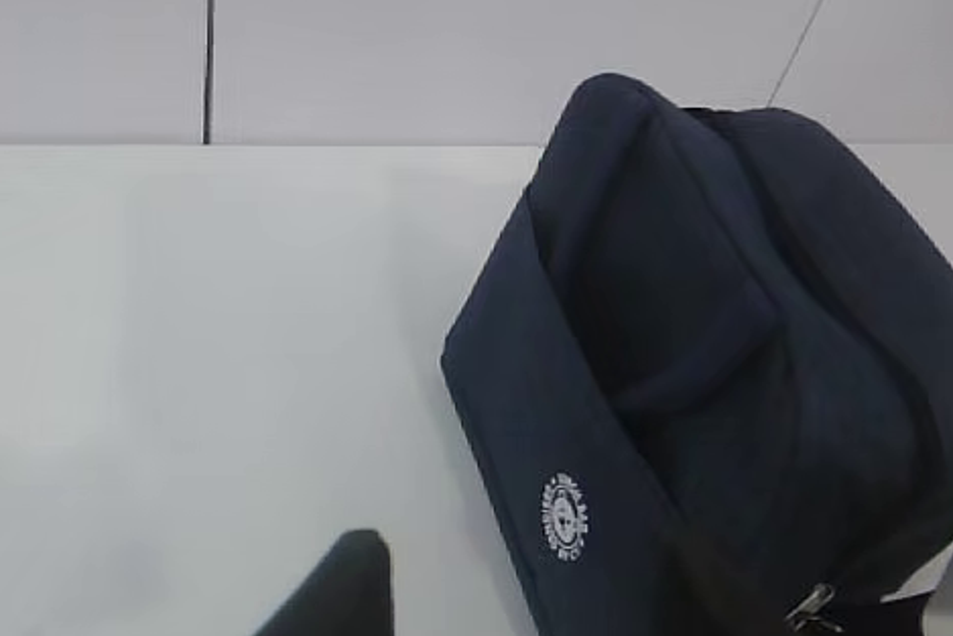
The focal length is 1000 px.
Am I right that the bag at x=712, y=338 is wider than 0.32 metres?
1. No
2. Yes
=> 1. No
